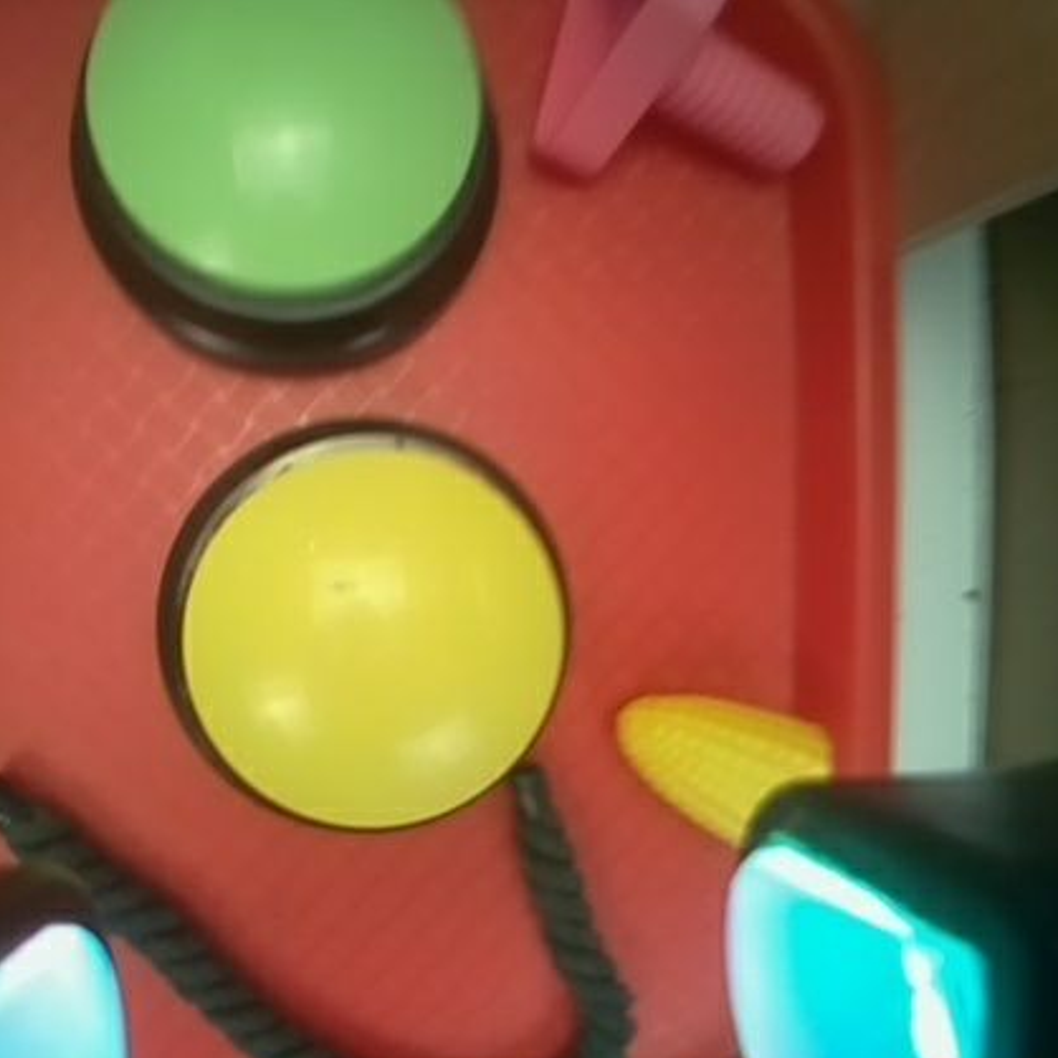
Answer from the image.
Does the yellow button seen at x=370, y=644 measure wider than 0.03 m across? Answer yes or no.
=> yes
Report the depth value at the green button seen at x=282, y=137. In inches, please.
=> 5.6 in
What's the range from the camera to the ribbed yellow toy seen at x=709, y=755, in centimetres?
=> 17.9 cm
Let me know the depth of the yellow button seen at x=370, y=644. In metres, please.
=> 0.151 m
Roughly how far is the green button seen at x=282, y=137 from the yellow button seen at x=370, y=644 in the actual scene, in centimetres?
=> 9.0 cm
